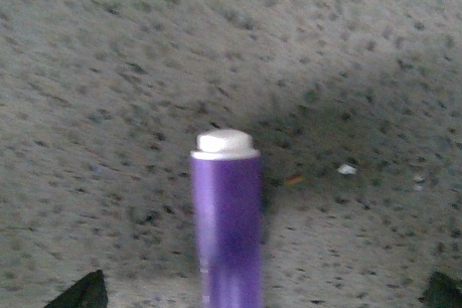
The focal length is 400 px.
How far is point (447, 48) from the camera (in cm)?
9.3
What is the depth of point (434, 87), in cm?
9.4
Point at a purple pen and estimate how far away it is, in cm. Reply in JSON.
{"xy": [225, 163], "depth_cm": 9.0}
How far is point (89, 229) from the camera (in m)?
0.106
